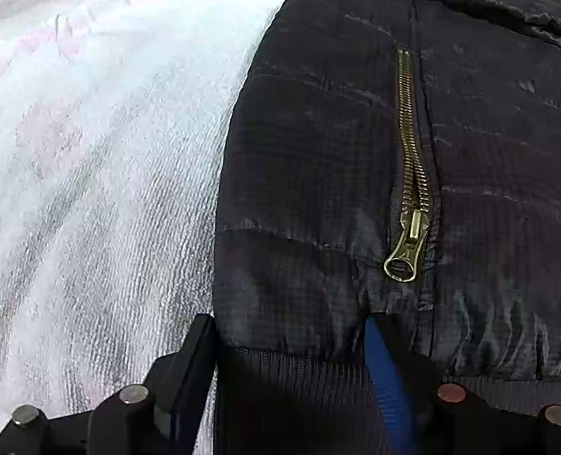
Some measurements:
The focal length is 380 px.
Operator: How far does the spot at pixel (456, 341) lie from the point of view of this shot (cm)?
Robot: 11.0 cm
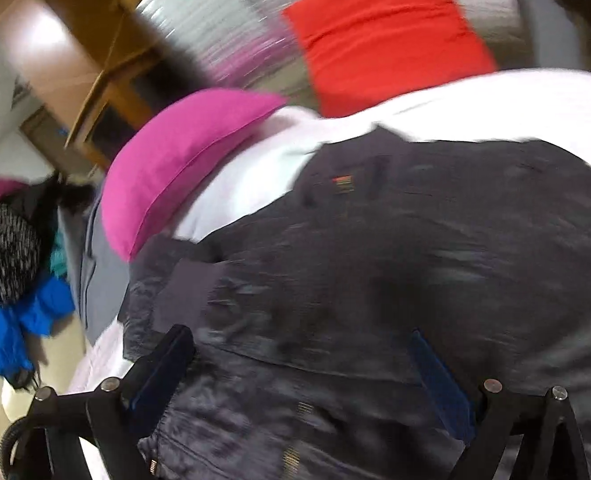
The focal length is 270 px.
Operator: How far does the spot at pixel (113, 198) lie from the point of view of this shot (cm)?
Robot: 34.1 cm
